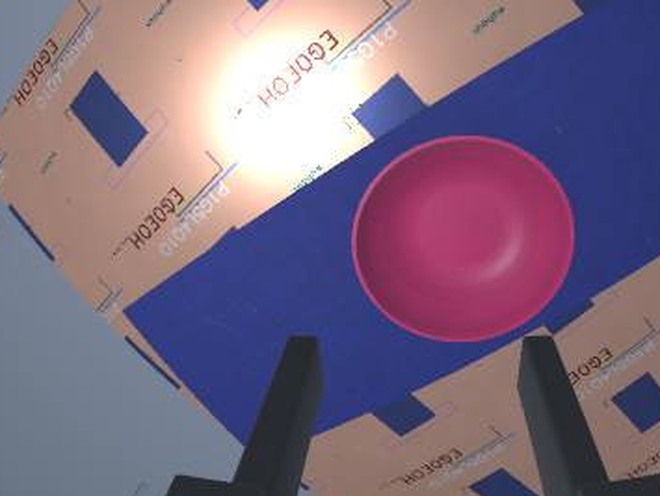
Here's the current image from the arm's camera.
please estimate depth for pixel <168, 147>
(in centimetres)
38.8
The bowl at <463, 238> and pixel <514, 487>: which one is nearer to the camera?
bowl at <463, 238>
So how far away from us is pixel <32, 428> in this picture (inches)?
78.3
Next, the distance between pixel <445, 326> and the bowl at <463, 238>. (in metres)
0.067
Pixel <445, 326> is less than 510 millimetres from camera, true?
yes
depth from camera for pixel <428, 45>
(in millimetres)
325
